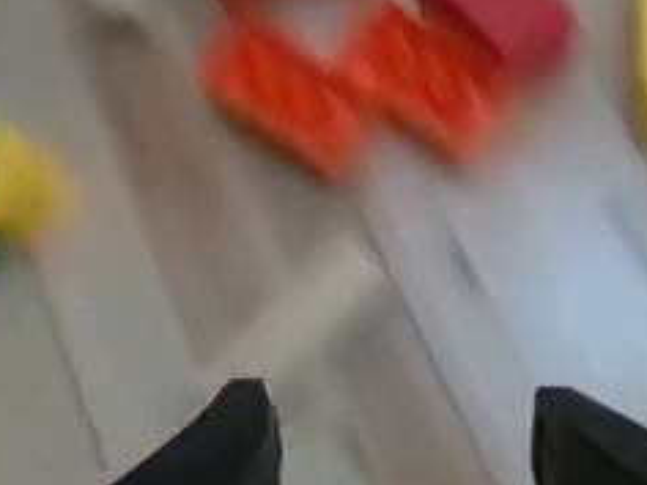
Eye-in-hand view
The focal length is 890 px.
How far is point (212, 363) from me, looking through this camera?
0.321m.

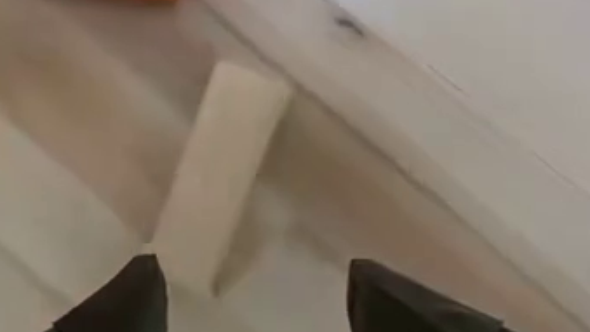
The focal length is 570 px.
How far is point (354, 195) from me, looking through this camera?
0.196m.

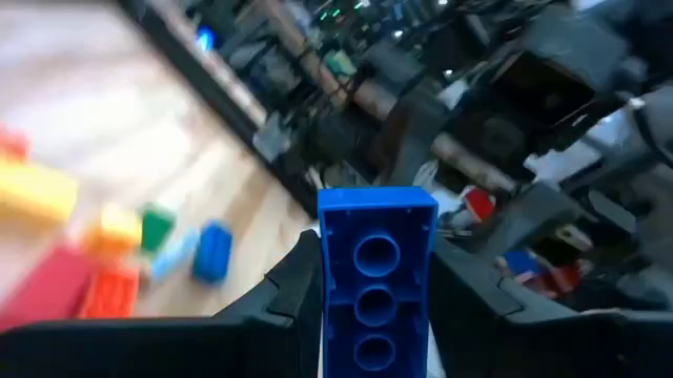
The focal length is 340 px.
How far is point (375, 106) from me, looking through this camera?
0.214m.

